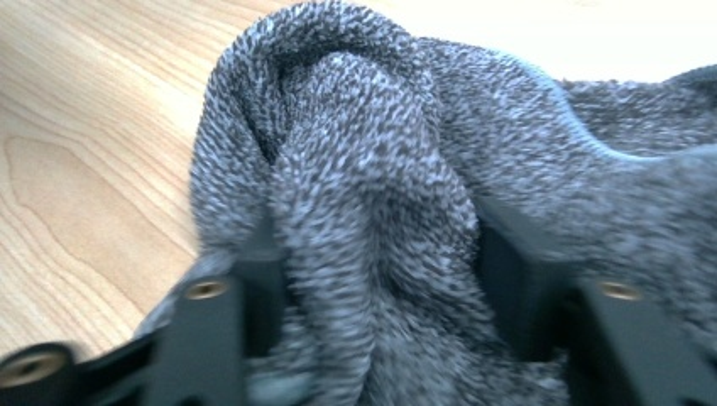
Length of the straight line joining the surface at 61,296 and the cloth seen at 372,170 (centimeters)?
12.0 centimeters
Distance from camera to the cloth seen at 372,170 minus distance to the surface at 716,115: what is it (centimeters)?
-6.1 centimeters
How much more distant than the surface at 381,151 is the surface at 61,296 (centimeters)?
4.3 centimeters
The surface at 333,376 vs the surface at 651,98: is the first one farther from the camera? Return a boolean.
False
